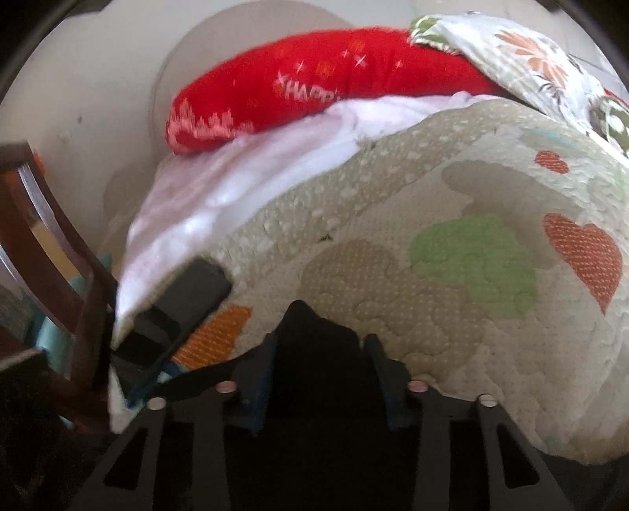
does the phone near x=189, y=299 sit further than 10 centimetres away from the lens yes
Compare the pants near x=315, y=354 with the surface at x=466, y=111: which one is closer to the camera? the pants near x=315, y=354
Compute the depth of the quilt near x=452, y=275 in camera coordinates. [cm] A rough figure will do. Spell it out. fourteen centimetres
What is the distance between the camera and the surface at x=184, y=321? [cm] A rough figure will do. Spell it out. twenty centimetres
